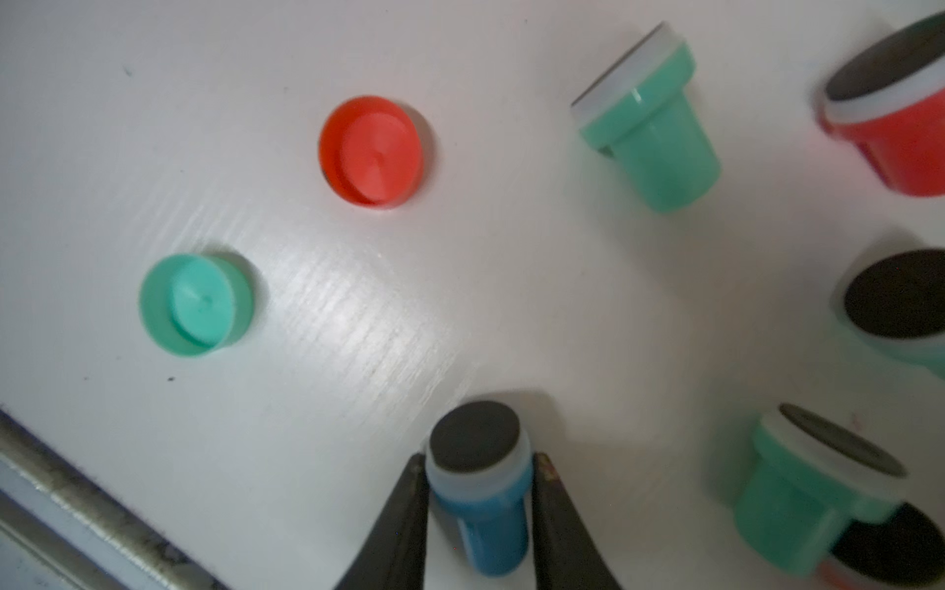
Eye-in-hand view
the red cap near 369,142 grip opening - 27 mm
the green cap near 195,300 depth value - 96 mm
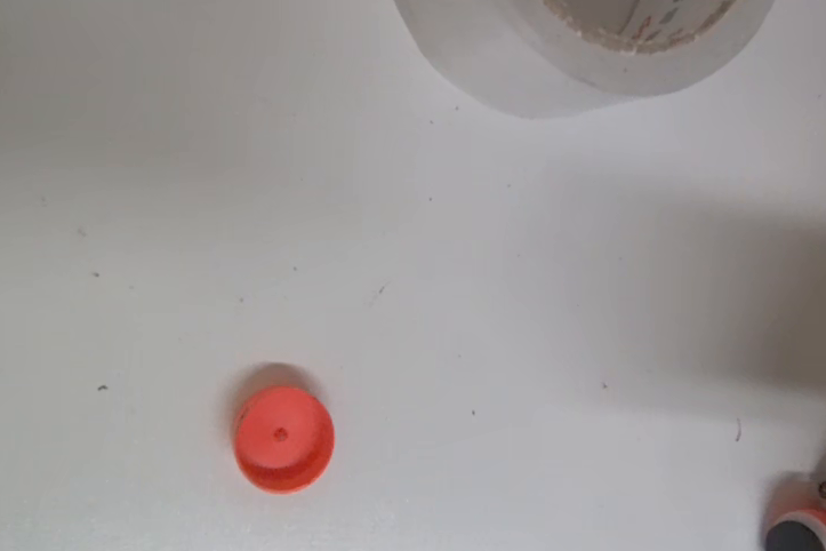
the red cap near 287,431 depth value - 204 mm
